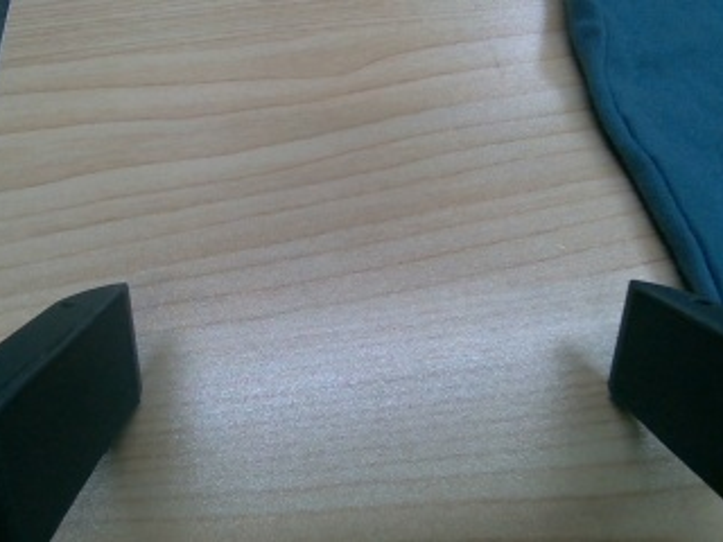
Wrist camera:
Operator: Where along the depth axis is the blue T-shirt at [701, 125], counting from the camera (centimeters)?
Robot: Close to 13.1 cm.
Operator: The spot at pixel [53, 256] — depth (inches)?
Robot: Its depth is about 4.2 in.
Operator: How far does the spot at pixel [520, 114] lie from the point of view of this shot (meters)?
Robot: Maybe 0.132 m.
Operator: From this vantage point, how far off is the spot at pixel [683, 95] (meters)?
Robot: 0.135 m from the camera.
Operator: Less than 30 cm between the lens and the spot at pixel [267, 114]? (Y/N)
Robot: Y
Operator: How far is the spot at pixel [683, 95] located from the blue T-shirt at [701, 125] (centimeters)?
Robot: Looks like 1.0 cm.
